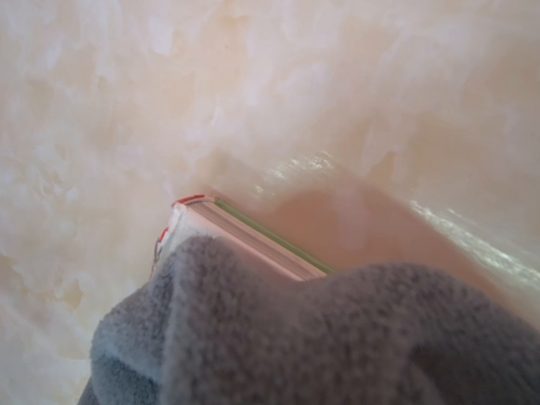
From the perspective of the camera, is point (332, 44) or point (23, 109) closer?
point (332, 44)

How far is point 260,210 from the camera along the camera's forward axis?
132 millimetres

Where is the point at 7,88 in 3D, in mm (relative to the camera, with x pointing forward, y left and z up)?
(176, 181, 73)

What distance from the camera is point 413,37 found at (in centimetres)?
10.4

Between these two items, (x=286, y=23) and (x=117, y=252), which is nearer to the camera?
(x=286, y=23)

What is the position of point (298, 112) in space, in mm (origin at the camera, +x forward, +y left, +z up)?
(120, -12, 38)

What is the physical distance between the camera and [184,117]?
0.137 m

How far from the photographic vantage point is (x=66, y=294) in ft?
0.602

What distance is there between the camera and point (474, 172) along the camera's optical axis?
10.5cm

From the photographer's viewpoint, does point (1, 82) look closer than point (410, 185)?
No

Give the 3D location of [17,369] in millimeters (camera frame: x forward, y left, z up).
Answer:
(213, 200, -122)

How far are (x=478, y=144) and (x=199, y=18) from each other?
131mm

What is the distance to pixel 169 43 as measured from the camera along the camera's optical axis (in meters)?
0.134

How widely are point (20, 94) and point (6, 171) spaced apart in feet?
0.175

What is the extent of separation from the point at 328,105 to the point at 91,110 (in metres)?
0.138

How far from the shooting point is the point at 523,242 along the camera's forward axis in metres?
0.104

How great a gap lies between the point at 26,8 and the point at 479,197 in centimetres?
26.6

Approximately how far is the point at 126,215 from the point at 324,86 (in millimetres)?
128

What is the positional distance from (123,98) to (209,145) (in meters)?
0.060

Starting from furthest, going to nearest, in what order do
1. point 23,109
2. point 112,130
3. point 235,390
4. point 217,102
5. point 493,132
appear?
point 23,109 > point 112,130 > point 217,102 > point 493,132 > point 235,390

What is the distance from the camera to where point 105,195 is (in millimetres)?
161

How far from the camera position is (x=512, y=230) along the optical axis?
104mm

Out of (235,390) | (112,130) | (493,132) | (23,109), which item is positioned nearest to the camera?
(235,390)
